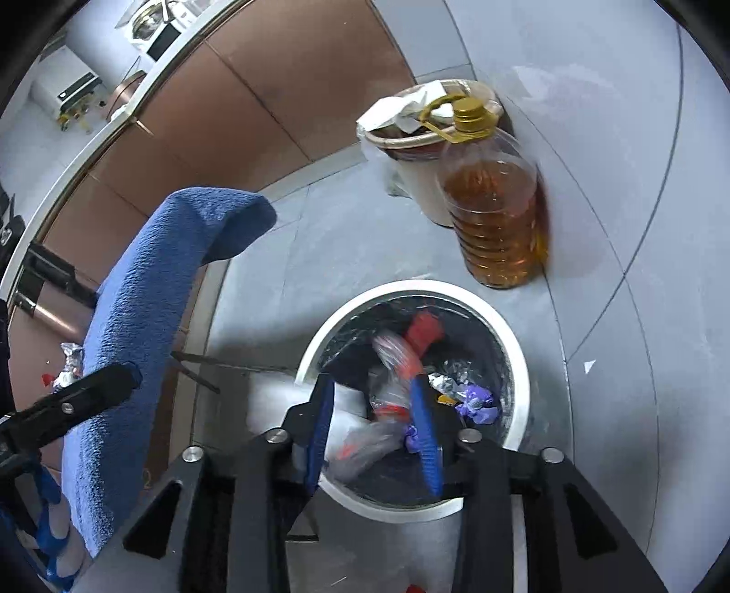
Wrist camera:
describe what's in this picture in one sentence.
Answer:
a gripper is over a round, white-rimmed bin lined with black plastic and holding crumpled wrappers, with a bottle of amber liquid and another bin standing by the wall on a grey tiled floor.
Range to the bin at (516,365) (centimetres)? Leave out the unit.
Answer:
21.3
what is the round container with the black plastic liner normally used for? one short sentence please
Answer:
it's used for holding trash.
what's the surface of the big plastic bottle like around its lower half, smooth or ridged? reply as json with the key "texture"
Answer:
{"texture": "ridged"}
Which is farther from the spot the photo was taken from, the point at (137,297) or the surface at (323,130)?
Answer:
surface at (323,130)
